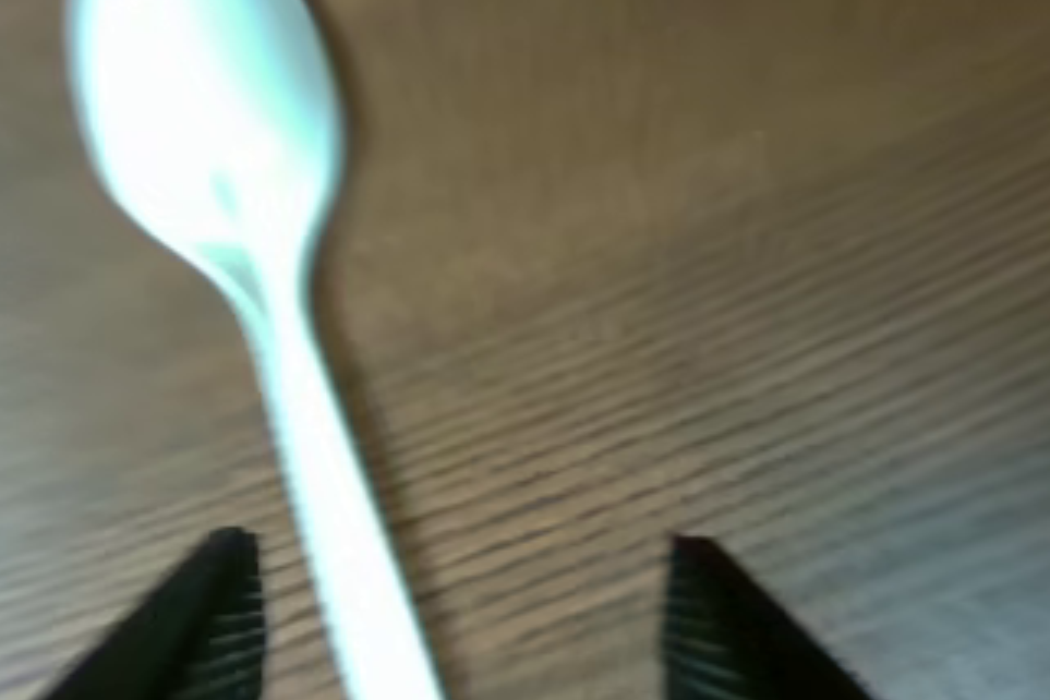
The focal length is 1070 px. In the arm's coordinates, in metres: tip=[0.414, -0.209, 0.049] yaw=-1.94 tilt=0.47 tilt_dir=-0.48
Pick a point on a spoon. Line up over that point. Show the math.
Spoon: at (197, 53)
Going straight down, the gripper lands at: (437, 438)
Error right in the image ≈ -0.036 m
Error up in the image ≈ 0.058 m
Image right, in the arm's axes = (cos(yaw), sin(yaw)) = (cos(-1.94), sin(-1.94)) = (-0.361, -0.933)
Image up, in the arm's axes = (-sin(yaw), cos(yaw)) = (0.933, -0.361)
Move = error right × image right + error up × image up = -0.036 × (-0.361, -0.933) + 0.058 × (0.933, -0.361) = (0.067, 0.013) m
Target = tip + move = (0.414, -0.209) + (0.067, 0.013) = (0.481, -0.196) m
Distance to move = √(0.067² + 0.013²) = 0.068 m
Lined up to begin with (within 0.02 m)? 0.068 ≥ 0.02, so no
